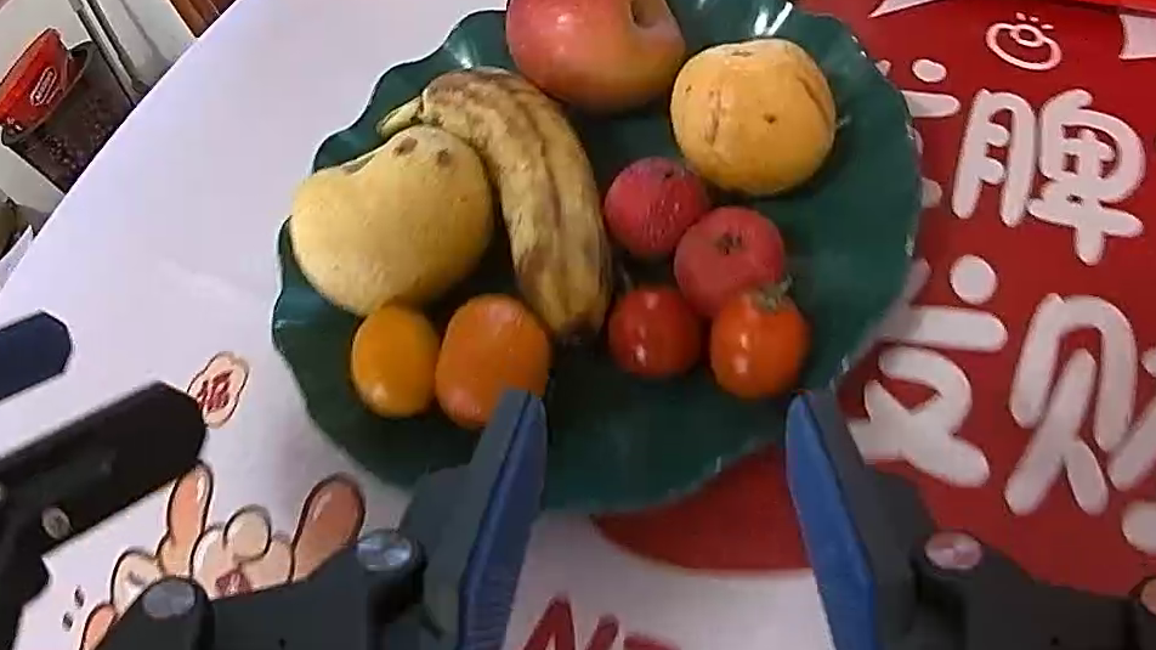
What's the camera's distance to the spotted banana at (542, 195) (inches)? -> 9in
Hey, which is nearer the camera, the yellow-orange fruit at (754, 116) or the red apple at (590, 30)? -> the yellow-orange fruit
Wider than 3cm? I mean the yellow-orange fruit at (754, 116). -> yes
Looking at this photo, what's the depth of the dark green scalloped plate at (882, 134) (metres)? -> 0.25m
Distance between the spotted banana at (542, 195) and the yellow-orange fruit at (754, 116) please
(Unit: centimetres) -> 7cm
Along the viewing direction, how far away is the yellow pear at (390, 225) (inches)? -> 9in
